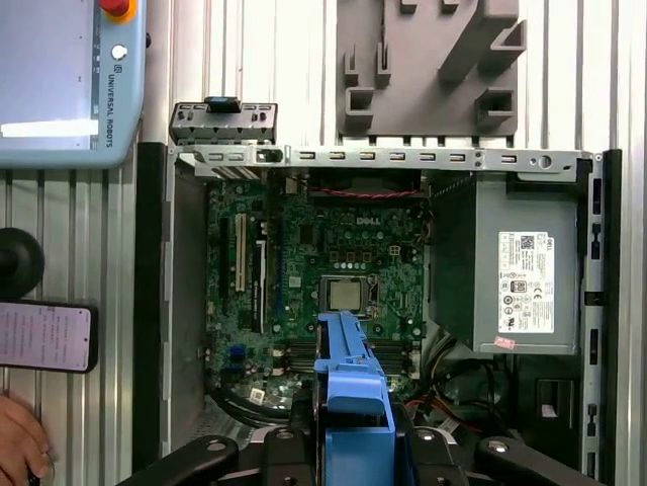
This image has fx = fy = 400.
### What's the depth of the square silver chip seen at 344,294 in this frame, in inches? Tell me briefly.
17.5 inches, roughly.

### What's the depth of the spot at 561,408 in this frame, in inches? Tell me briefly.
12.0 inches, roughly.

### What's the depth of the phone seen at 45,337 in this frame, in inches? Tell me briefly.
18.2 inches, roughly.

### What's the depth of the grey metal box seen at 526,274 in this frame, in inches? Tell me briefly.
12.0 inches, roughly.

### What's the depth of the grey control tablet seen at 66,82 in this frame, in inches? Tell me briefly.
17.2 inches, roughly.

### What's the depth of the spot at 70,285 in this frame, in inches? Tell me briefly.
18.7 inches, roughly.

